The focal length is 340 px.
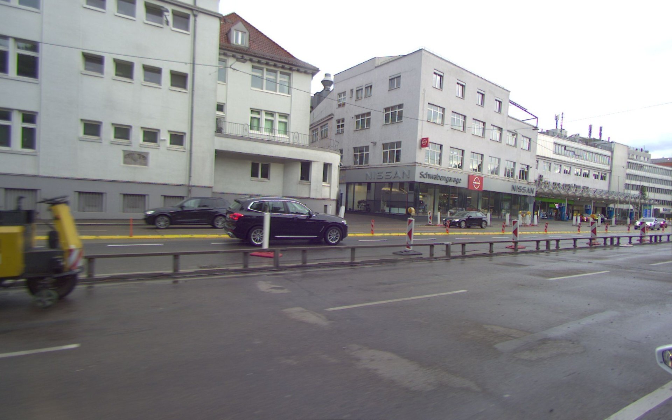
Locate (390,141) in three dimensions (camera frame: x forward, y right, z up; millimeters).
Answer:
(38124, 5760, 7555)

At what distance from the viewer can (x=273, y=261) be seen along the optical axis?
335 inches

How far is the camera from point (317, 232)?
42.3 ft

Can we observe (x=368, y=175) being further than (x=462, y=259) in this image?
Yes

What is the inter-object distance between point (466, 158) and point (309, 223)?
33.0 meters

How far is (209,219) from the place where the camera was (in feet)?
36.4

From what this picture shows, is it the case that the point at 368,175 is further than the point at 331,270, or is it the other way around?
the point at 368,175

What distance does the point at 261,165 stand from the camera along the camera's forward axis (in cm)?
3159

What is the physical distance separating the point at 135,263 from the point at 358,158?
38.7 m

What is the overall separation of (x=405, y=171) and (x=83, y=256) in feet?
107

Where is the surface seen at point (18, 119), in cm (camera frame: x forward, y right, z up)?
(1913, -1780, 496)

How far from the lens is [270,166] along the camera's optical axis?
27.9 m

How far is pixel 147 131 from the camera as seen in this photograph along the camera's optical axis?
73.5 ft

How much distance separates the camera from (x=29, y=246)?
519 cm

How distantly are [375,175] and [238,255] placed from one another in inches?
1210

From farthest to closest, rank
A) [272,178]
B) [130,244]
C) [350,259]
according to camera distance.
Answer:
[272,178], [130,244], [350,259]

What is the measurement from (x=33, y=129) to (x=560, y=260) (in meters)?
26.5

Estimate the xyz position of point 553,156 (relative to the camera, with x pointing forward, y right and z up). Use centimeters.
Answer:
(7428, 4631, 1162)

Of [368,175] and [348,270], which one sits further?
[368,175]

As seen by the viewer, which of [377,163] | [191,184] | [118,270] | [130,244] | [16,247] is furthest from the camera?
[377,163]

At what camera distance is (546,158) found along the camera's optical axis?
7301 cm

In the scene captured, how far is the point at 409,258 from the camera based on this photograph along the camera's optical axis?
10.5 meters

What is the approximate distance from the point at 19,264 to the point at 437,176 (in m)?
36.0
